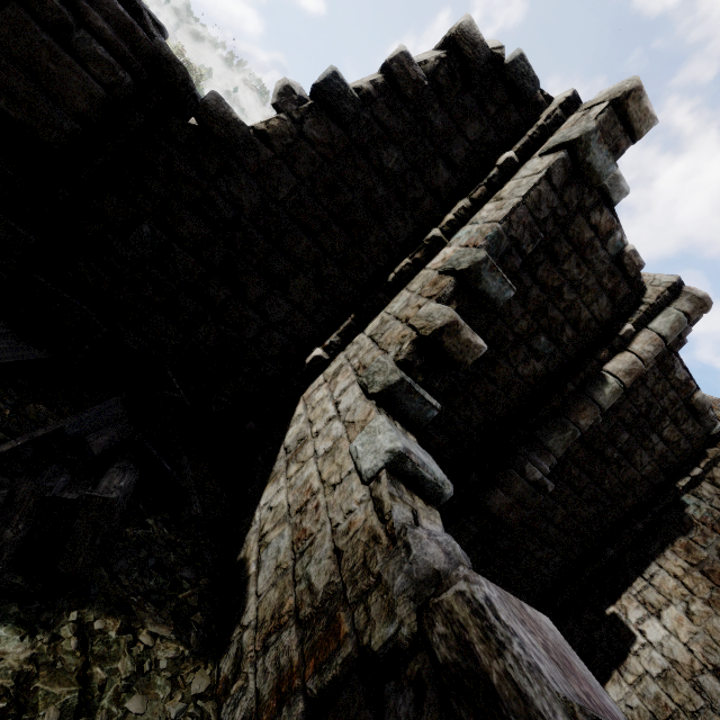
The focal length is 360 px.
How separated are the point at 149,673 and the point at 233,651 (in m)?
0.62

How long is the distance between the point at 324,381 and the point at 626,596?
9282 mm

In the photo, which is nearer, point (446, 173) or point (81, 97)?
point (81, 97)

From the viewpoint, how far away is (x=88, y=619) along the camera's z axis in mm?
2604

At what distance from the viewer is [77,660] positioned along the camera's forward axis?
7.74 ft

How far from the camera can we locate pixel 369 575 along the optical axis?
2471 millimetres

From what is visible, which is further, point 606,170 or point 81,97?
point 606,170

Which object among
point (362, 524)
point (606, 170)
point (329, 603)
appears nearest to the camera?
point (329, 603)

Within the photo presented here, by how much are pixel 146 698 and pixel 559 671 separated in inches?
105

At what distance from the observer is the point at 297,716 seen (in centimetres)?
219

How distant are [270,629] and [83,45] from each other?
5.86 metres

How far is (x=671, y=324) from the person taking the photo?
23.5 feet

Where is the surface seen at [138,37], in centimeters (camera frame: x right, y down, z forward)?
(-245, -358, 400)

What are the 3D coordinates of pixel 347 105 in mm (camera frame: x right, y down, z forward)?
(-182, -3586, 5066)

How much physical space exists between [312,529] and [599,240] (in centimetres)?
721

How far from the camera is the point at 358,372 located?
4859 mm

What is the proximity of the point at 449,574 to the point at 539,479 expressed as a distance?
5.85 m

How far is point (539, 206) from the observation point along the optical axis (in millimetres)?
5109

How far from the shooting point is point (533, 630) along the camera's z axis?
1.86 meters

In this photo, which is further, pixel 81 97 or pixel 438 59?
pixel 438 59

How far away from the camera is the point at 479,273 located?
15.4ft

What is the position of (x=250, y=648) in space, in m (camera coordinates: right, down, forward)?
(-0.87, 2.29, 2.85)

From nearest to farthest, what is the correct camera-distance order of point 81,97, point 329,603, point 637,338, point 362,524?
point 329,603 → point 362,524 → point 81,97 → point 637,338
